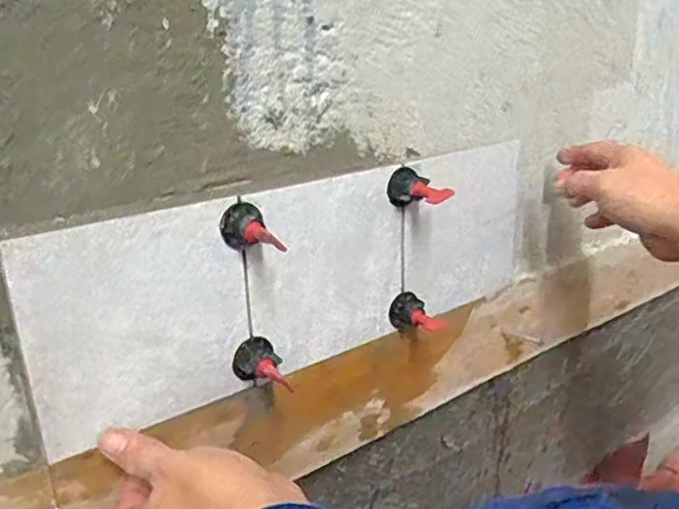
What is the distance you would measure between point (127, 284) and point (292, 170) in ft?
0.480

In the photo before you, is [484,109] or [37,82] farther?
[484,109]

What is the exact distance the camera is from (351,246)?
19.58 inches

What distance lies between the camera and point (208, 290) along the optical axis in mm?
427

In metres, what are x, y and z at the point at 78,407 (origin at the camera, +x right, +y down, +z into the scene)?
(-0.166, 0.097, 0.392)

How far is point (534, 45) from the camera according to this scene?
1.944ft

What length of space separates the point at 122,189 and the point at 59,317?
8.7cm

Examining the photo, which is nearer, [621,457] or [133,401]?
[133,401]

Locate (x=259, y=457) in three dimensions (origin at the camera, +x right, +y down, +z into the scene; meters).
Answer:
(-0.064, 0.161, 0.491)

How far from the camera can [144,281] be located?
0.398 meters

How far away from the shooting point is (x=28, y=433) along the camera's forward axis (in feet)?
1.299

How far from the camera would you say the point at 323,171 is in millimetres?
479

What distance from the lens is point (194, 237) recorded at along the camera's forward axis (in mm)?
408

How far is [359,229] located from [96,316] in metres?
0.211

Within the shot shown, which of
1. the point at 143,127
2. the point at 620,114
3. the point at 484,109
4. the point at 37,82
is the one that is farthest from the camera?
the point at 620,114

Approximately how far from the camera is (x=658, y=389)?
3.524 feet

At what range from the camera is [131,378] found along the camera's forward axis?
41.0 cm

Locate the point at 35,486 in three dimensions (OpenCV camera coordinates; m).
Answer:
(-0.192, 0.146, 0.389)

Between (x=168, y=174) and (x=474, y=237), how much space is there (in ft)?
0.986

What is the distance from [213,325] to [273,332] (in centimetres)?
5.0

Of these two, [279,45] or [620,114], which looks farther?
[620,114]

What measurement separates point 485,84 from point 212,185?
0.281 m

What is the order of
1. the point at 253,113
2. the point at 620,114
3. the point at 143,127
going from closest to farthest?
the point at 143,127
the point at 253,113
the point at 620,114
